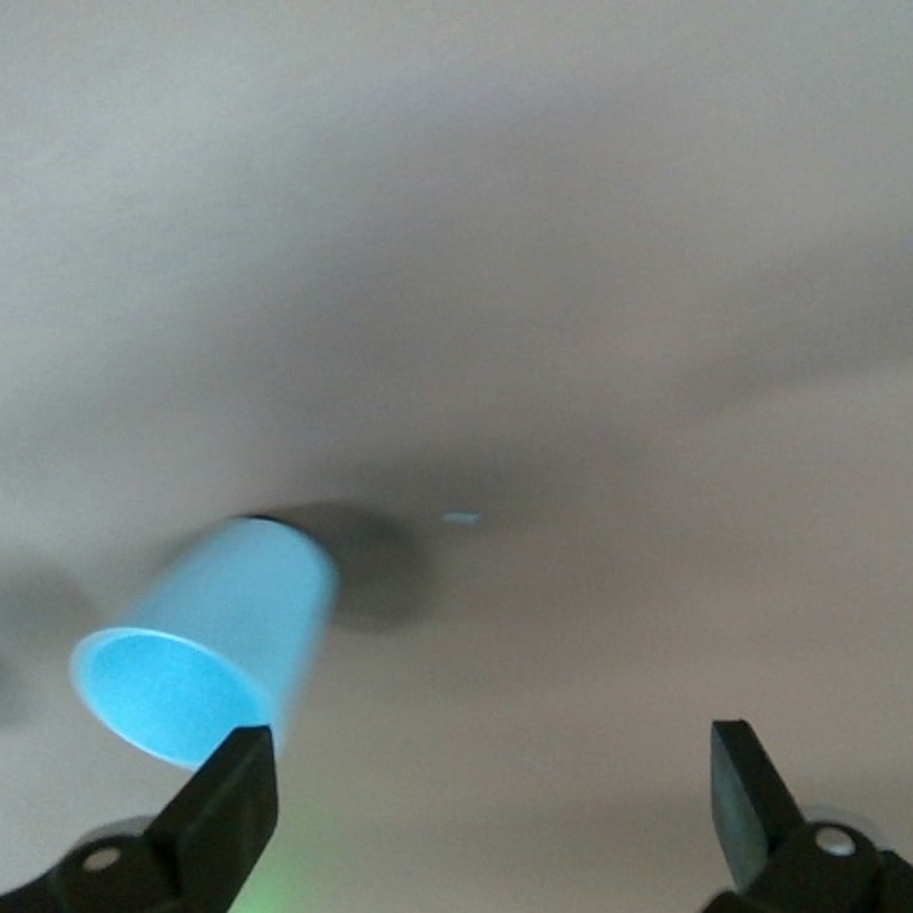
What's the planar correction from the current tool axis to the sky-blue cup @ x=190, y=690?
5.2 in to the left, then 1.8 in down
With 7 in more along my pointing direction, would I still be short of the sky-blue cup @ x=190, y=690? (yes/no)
no
